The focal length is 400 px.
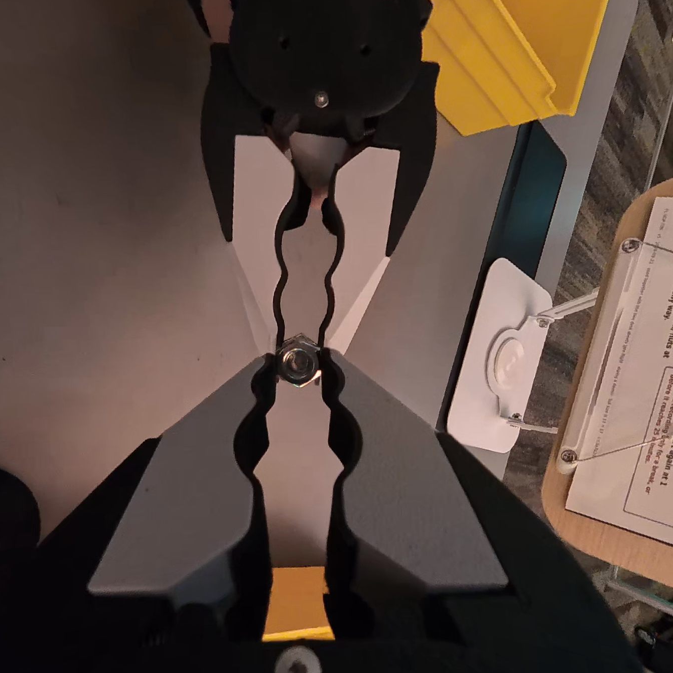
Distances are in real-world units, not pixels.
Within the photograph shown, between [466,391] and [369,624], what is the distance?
12.54 inches

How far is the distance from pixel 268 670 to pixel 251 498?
3.2 cm

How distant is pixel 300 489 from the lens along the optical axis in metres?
0.353

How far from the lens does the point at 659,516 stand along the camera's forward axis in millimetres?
333

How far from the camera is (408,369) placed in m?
0.431

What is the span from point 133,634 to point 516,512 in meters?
0.068

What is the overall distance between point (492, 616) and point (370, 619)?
0.213 metres

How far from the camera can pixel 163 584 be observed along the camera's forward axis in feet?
0.187

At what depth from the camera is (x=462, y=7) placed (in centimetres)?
31.6

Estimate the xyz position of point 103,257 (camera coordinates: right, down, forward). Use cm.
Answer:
(-14.7, -4.8, 24.9)

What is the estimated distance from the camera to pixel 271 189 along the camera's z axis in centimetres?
17.2

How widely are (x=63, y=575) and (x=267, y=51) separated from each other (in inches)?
7.09

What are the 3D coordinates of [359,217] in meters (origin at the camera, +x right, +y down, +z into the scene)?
(0.008, -0.047, 0.176)

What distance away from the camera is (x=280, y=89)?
16.7 centimetres

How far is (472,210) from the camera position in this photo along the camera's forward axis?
1.563ft

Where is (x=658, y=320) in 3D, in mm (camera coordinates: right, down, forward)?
(268, -9, 372)

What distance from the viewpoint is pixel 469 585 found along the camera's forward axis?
0.200ft

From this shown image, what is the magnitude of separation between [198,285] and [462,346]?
1.052 ft
